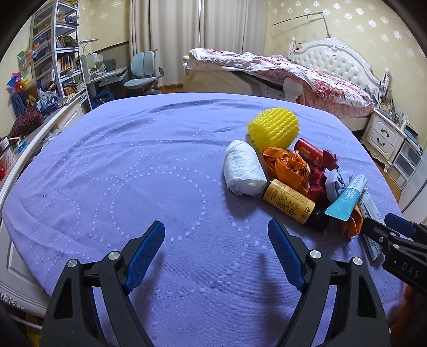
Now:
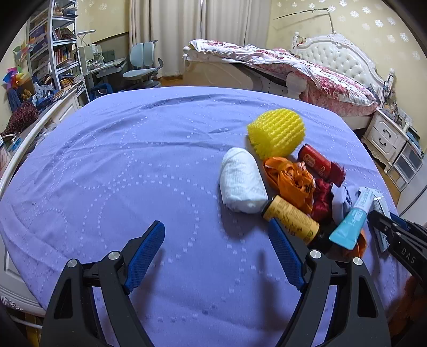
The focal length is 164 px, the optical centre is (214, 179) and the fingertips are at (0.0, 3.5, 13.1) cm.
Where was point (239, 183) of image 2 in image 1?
[241, 167]
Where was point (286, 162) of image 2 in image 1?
[282, 151]
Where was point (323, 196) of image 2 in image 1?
[317, 180]
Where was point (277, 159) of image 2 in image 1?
[274, 148]
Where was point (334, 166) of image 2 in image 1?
[326, 153]
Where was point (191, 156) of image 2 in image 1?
[198, 151]
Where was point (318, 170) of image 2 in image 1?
[313, 161]
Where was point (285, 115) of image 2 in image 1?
[280, 113]
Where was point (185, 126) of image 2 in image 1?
[191, 126]
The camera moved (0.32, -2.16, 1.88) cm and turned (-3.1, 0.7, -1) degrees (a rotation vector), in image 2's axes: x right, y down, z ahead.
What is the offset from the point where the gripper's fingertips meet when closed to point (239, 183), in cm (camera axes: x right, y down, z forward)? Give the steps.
In image 1: (241, 167)
Lens distortion: small
Without the rotation = (241, 167) rotated by (3.1, -0.7, 1) degrees = (239, 159)
Parallax in y = 159 - 183 = -24 px
Pixels from centre = 159 - 179 = -20 px
Depth = (focal length * move down - pixels from centre * move ahead) / parallax = (164 * (-2.16) - (-20) * 1.88) / (-24) = (-354.24 - (-37.6)) / (-24) = -316.64 / (-24) = 13.2 cm
Right of the camera = (x - centre x) * depth / focal length = (239 - 214) * 13.2 / 164 = 2.0 cm
Down from the camera = (y - centre y) * depth / focal length = (183 - 179) * 13.2 / 164 = 0.3 cm
From the fingertips = (right, down, depth) - fingertips = (2.0, 0.3, 13.2) - (0.0, 3.5, 13.1) = (2.0, -3.2, 0.1) cm
Between the fingers? no
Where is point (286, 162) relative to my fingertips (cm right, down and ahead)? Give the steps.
In image 1: (282, 151)
Lens distortion: small
Without the rotation = (282, 151) rotated by (3.1, -0.7, 1) degrees = (281, 143)
Parallax in y = 143 - 162 = -19 px
Pixels from centre = 143 - 179 = -36 px
Depth = (focal length * move down - pixels from centre * move ahead) / parallax = (164 * (-2.16) - (-36) * 1.88) / (-19) = (-354.24 - (-67.68)) / (-19) = -286.56 / (-19) = 15.1 cm
Right of the camera ≈ 7.1 cm
Down from the camera ≈ -1.7 cm
From the fingertips = (right, down, depth) - fingertips = (7.1, -1.7, 15.1) - (0.0, 3.5, 13.1) = (7.1, -5.2, 2.0) cm
Between the fingers? no
